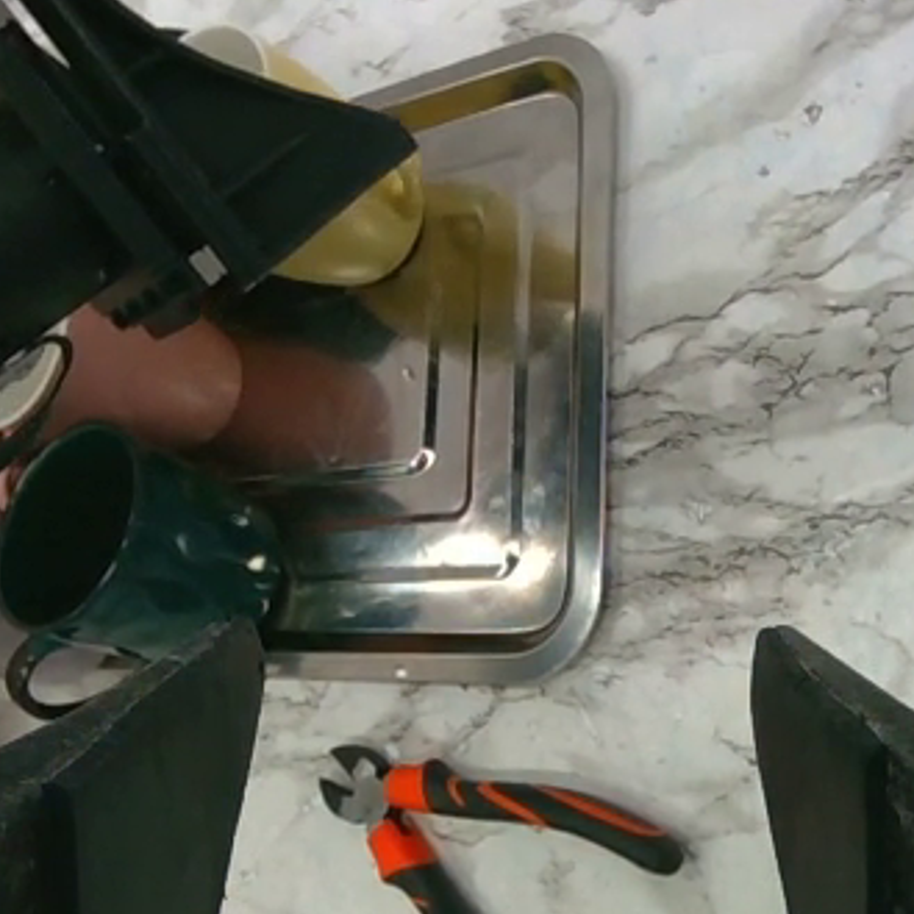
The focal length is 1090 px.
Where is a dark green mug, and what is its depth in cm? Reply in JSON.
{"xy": [129, 551], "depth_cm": 40.9}
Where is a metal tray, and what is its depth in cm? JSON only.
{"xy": [418, 440], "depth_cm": 45.6}
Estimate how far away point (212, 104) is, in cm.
30.4
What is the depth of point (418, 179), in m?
0.474
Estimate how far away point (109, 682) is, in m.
0.530
